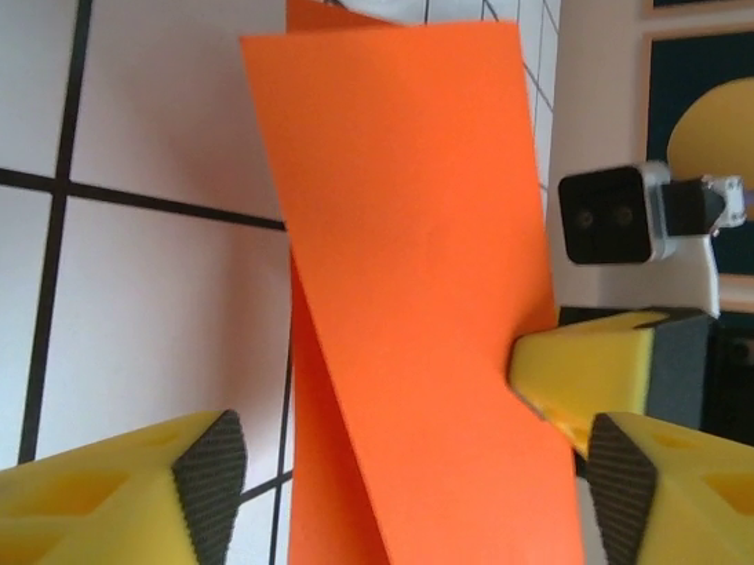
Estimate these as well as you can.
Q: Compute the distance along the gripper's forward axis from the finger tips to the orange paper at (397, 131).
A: Estimated 6.0 centimeters.
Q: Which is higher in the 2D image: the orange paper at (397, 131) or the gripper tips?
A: In the 2D image, the orange paper at (397, 131) appears higher than the gripper tips.
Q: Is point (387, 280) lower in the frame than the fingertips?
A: No.
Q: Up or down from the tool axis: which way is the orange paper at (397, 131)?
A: The gripper should go up.
